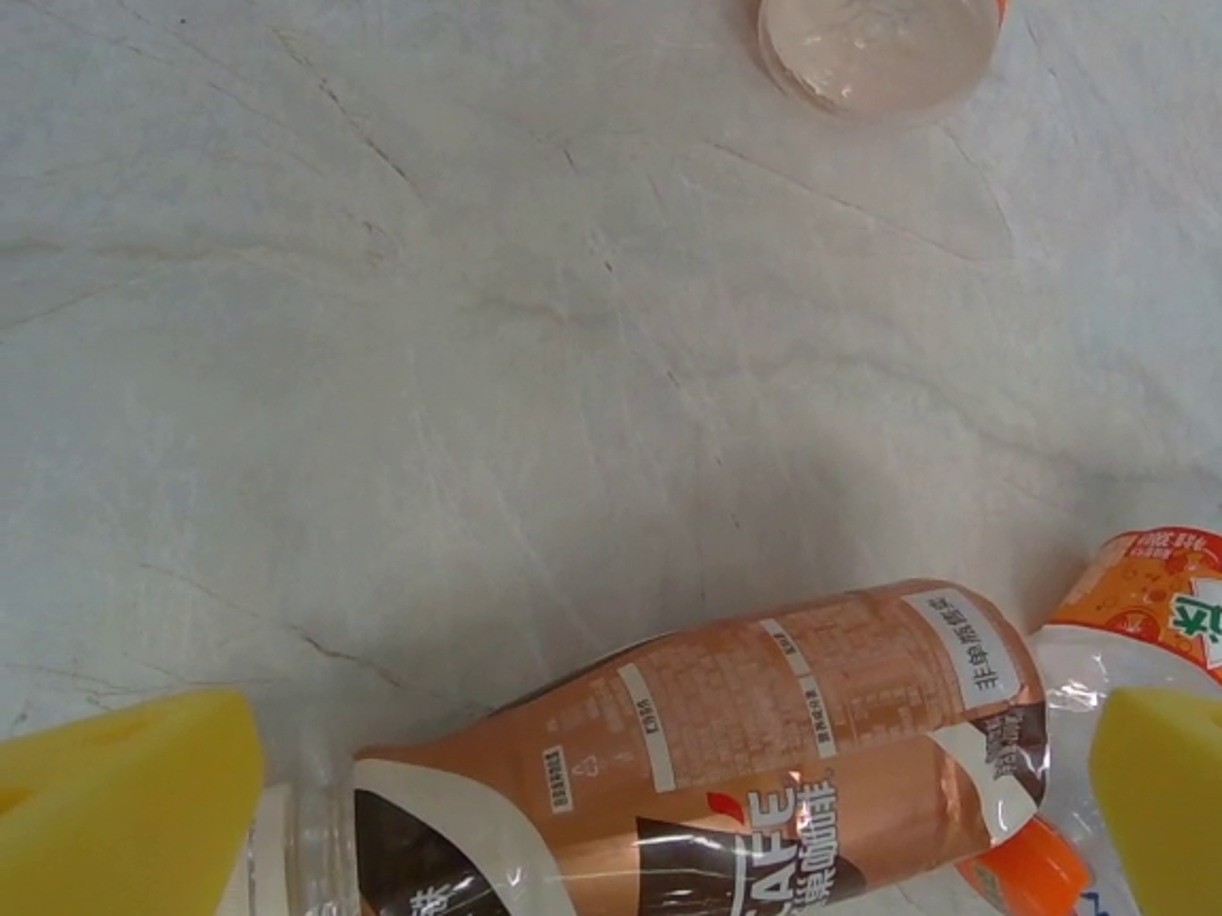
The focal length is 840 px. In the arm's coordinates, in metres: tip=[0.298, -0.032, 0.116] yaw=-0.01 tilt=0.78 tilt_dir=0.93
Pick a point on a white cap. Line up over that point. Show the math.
White cap: at (258, 891)
Going straight down, the gripper lands at: (441, 644)
Error right in the image ~ -0.035 m
Error up in the image ~ -0.036 m
Image right, in the arm's axes = (cos(yaw), sin(yaw)) = (cos(-0.01), sin(-0.01)) = (1.000, -0.010)
Image up, in the arm's axes = (-sin(yaw), cos(yaw)) = (0.010, 1.000)
Move = error right * image right + error up * image up = -0.035 * (1.000, -0.010) + (-0.036) * (0.010, 1.000) = (-0.035, -0.036) m
Target = tip + move = (0.298, -0.032) + (-0.035, -0.036) = (0.263, -0.068) m
Distance to move = sqrt((-0.035)**2 + (-0.036)**2) = 0.050 m
Lined up to begin with (within 0.02 m)? 0.050 >= 0.02, so no
